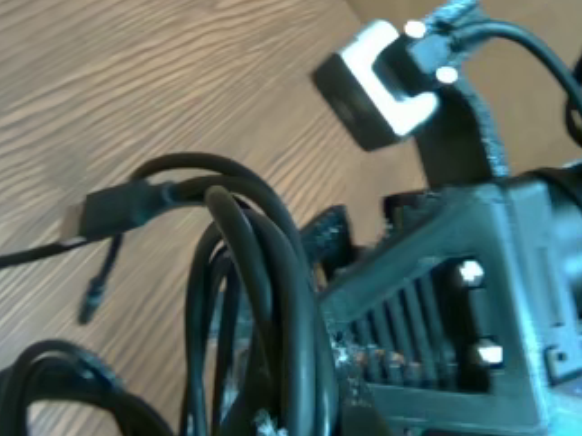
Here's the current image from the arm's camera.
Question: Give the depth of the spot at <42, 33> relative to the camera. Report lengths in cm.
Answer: about 46 centimeters

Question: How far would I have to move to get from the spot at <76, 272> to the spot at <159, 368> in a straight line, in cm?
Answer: about 9 centimeters

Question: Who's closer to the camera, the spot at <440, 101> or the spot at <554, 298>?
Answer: the spot at <554, 298>

